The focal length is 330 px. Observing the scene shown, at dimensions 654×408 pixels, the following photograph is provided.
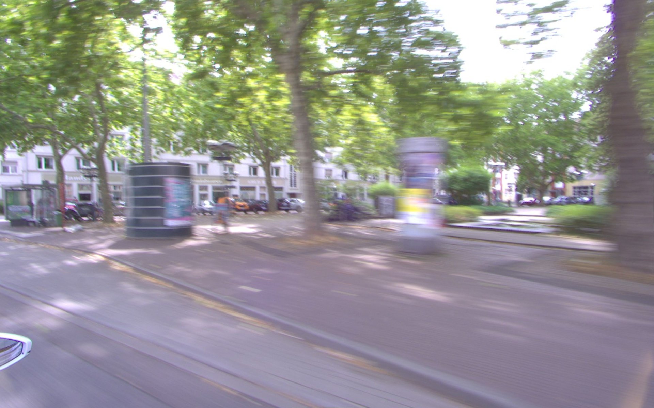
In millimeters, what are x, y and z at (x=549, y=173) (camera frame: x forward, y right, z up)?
(50034, 33192, 5263)

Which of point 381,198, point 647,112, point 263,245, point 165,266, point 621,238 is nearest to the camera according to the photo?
point 647,112

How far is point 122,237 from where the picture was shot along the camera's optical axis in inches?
525

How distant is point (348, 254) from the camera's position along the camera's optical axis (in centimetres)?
855

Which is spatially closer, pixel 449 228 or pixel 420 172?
pixel 420 172

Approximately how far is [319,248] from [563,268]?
227 inches

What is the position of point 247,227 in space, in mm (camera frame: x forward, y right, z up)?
(16607, -3973, -843)

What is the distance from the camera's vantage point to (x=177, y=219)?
12.4 m

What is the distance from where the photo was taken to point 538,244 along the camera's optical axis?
9.54m

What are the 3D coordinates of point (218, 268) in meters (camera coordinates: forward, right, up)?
(7.37, -2.41, -1.24)

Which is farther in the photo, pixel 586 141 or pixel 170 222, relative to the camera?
pixel 586 141

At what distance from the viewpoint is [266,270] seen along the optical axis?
7008 mm

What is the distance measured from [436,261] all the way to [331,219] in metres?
10.9

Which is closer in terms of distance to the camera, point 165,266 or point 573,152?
point 165,266

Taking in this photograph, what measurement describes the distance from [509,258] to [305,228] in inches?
224

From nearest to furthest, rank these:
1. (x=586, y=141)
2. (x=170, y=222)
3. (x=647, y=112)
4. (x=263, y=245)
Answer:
(x=647, y=112) → (x=263, y=245) → (x=170, y=222) → (x=586, y=141)

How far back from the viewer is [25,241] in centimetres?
1387

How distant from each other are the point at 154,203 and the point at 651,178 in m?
13.5

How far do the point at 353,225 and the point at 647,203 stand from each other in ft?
37.6

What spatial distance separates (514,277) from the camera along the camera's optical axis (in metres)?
6.23

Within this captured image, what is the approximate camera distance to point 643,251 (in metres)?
5.79

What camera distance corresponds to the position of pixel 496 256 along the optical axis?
812 centimetres

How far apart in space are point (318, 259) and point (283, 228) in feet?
27.3
